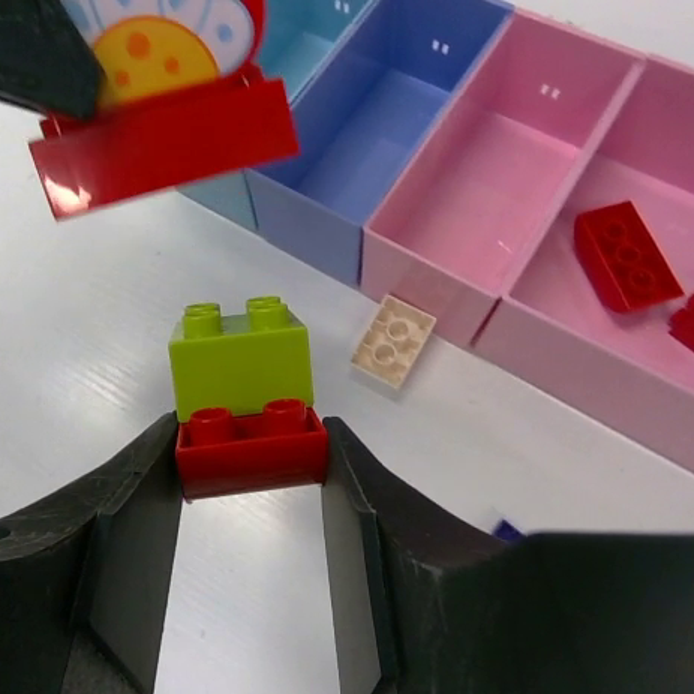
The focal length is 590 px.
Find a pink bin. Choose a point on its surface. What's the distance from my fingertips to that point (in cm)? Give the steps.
Where the fingertips would meet: at (252, 431), depth ≈ 14.9 cm
Pink bin: at (457, 228), depth ≈ 36.4 cm
Ahead = object depth − fingertip depth = 36.4 − 14.9 = 21.5 cm
Right of the fingertips ≈ 11.9 cm
Down from the fingertips ≈ -9.8 cm
Total distance = √(ahead² + right² + down²) = √(21.5² + 11.9² + (-9.8)²) = 26.5 cm
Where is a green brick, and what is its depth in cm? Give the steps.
Pixel: (237, 363)
Opposite edges: (171, 365), (309, 350)
Size in pixels = √((309 − 171)² + (365 − 350)²) = 139 px
Actual size ≈ 3.1 cm
Depth = focal length × actual size ÷ size in pixels = 590 × 3.1 ÷ 139 = 13.2 cm
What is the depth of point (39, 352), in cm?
36.9
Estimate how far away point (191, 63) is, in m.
0.14
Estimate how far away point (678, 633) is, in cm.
3.1
